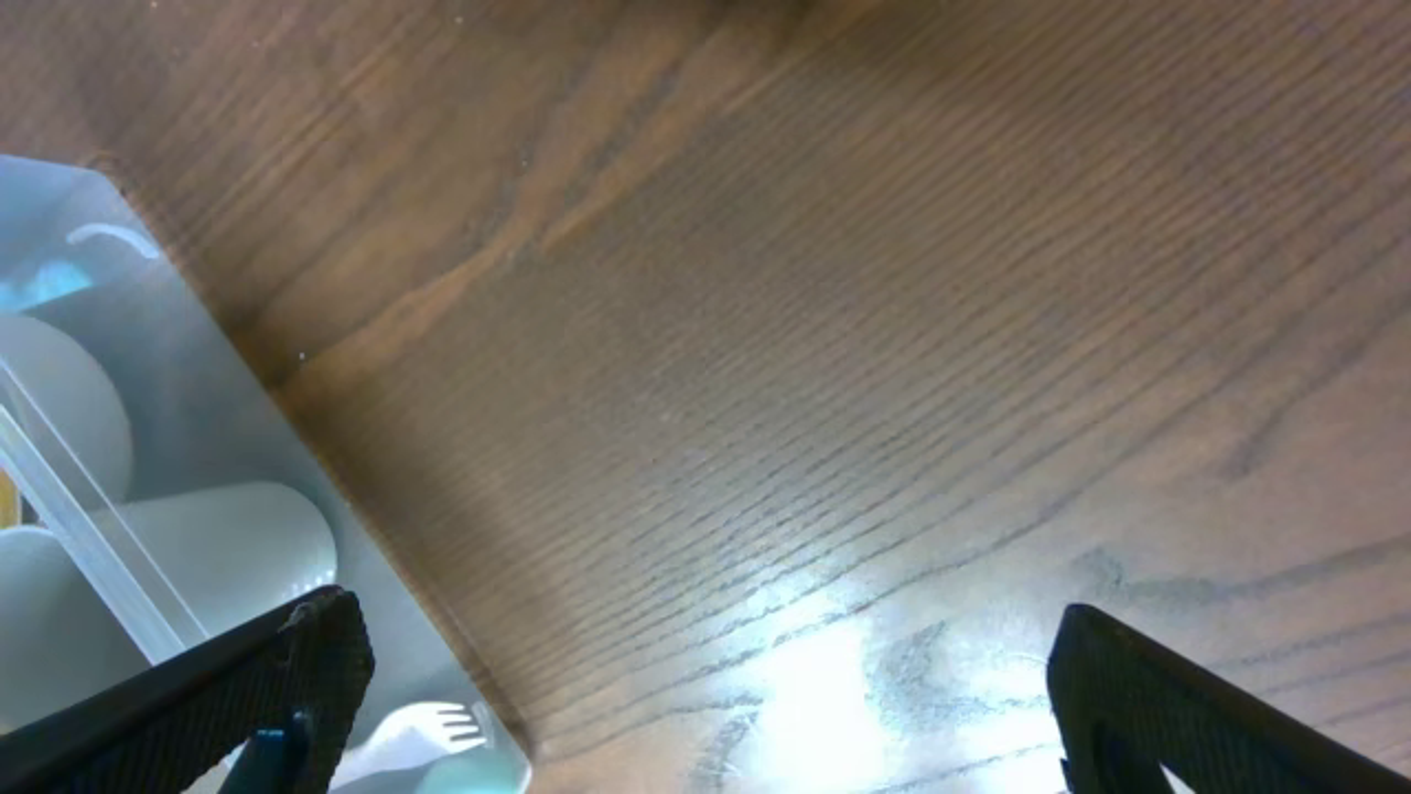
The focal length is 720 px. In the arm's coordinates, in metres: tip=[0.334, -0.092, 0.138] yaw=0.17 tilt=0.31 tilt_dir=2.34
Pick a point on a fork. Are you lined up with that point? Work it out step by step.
Fork: at (428, 731)
Going straight down, the gripper lands at: (781, 420)
Offset right in the image: about -0.143 m
Offset up in the image: about -0.139 m
Image right, in the arm's axes = (cos(yaw), sin(yaw)) = (cos(0.17), sin(0.17)) = (0.986, 0.169)
Image up, in the arm's axes = (-sin(yaw), cos(yaw)) = (-0.169, 0.986)
Move = offset right * image right + offset up * image up = -0.143 * (0.986, 0.169) + (-0.139) * (-0.169, 0.986) = (-0.118, -0.161) m
Goal = tip + move = (0.334, -0.092) + (-0.118, -0.161) = (0.216, -0.253) m
Distance to move = sqrt((-0.118)^2 + (-0.161)^2) = 0.200 m
Lined up (within 0.02 m)? 0.200 >= 0.02, so no
